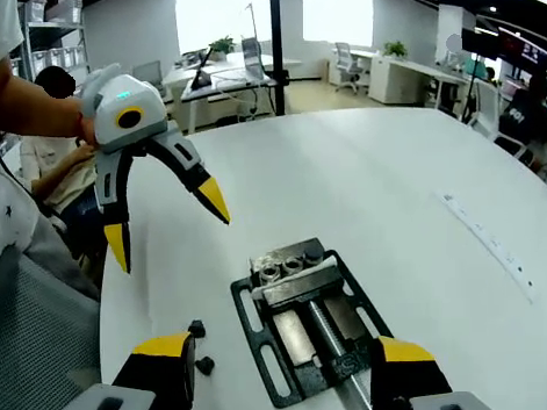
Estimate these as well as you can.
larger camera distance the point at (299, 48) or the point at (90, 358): point at (299, 48)
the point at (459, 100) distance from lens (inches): 96.1
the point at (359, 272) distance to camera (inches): 11.0
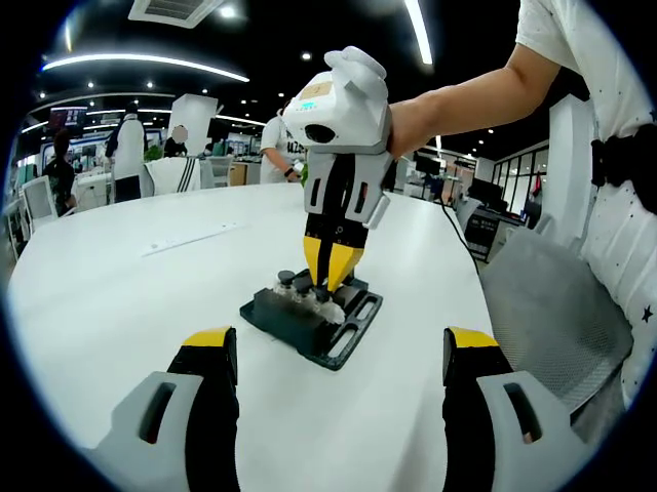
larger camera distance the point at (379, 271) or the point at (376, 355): point at (379, 271)
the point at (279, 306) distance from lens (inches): 8.3
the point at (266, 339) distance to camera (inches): 8.5
